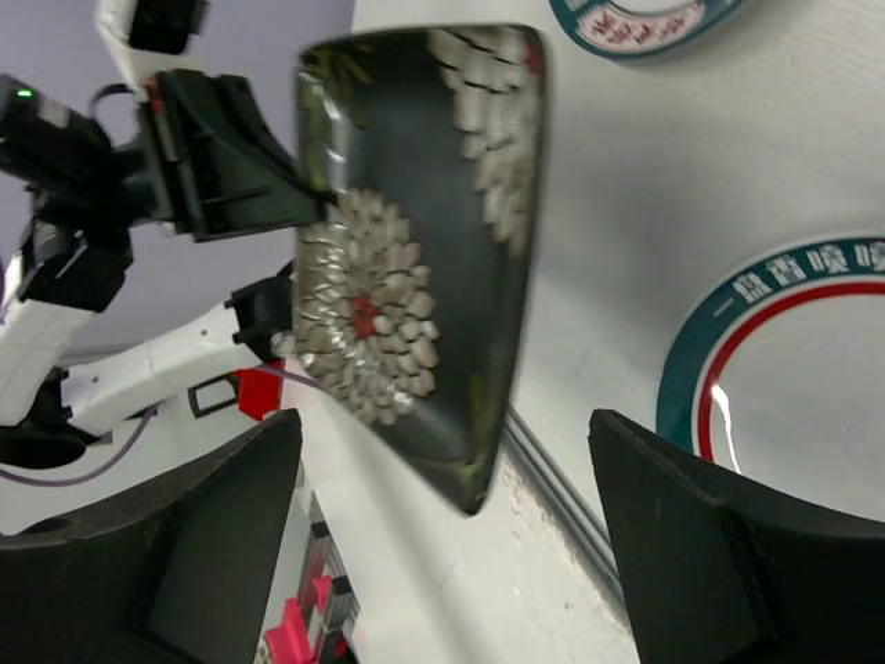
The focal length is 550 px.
I need the approach-axis distance from the fingertips to the plate located at 628,28. Round it.
Around 27 cm
The plate located at 628,28, left of the hand or right of it?
Right
